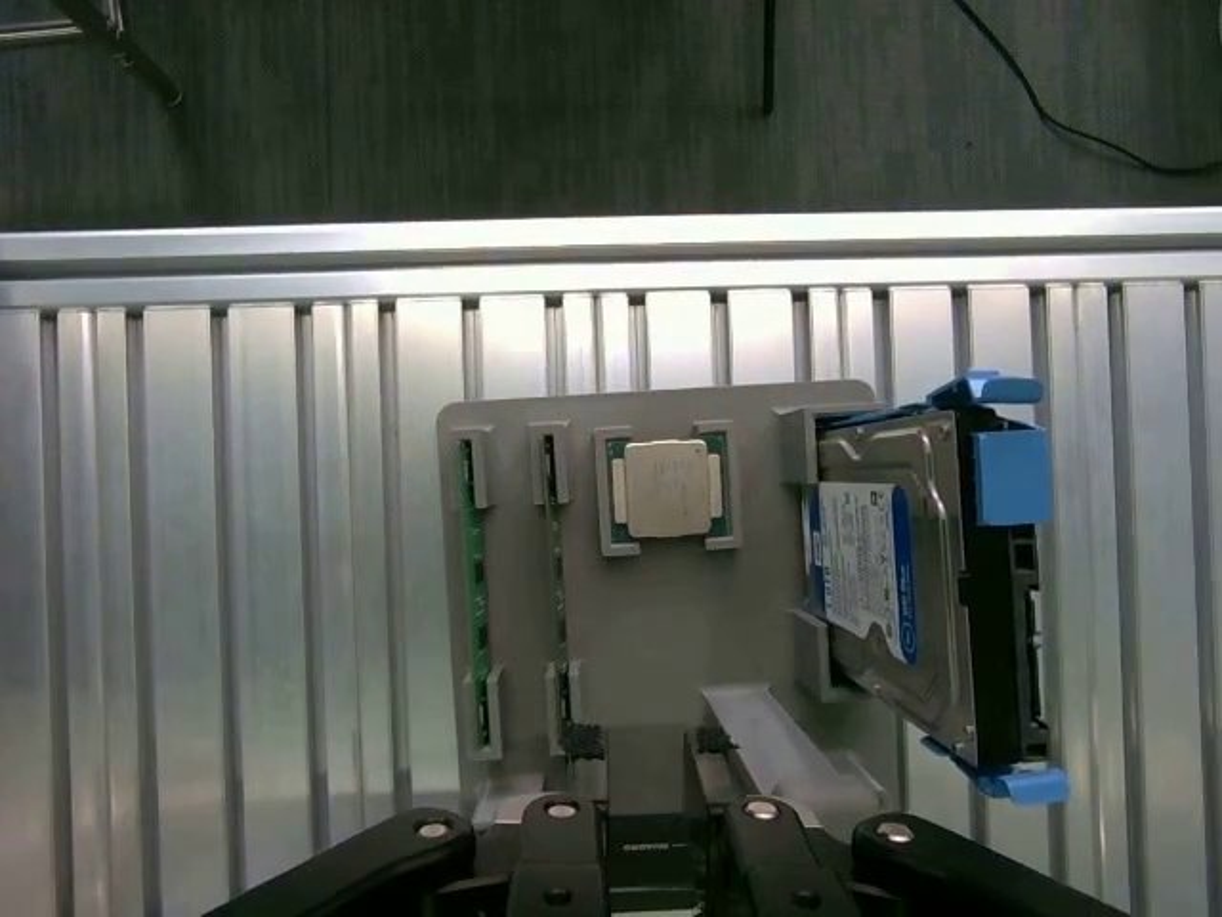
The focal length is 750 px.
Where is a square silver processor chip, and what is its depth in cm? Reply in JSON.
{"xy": [669, 501], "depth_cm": 34.0}
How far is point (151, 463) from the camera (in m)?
0.352
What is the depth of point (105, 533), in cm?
35.0
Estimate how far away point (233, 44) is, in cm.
120.9
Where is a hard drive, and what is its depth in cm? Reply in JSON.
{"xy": [927, 501], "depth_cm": 22.6}
